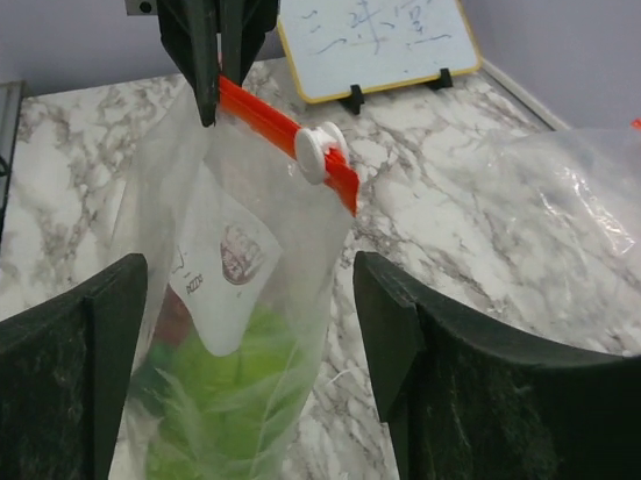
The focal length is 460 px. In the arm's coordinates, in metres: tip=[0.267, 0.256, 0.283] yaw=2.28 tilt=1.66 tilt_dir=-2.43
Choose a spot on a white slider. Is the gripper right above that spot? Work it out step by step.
White slider: pixel (313, 143)
Spot straight below the gripper: (249, 259)
Error right in the picture ≈ 0.017 m
Error up in the picture ≈ 0.001 m
Picture right, in the arm's axes = (cos(yaw), sin(yaw)) = (cos(2.28), sin(2.28)) = (-0.651, 0.759)
Picture up, in the arm's axes = (-sin(yaw), cos(yaw)) = (-0.759, -0.651)
Move = error right · picture right + error up · picture up = 0.017 · (-0.651, 0.759) + 0.001 · (-0.759, -0.651) = (-0.012, 0.012) m
New position = tip + move = (0.267, 0.256) + (-0.012, 0.012) = (0.255, 0.268) m
Length of the move = √((-0.012)² + 0.012²) = 0.017 m
Lined up (within 0.02 m)? 0.017 < 0.02, so yes
